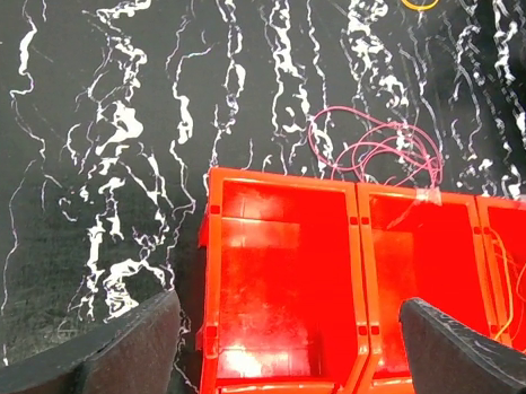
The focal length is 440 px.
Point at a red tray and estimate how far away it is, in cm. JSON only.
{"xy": [282, 341], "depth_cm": 39.0}
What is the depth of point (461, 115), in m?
0.541
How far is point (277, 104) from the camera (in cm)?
46.3
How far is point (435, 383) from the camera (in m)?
0.119
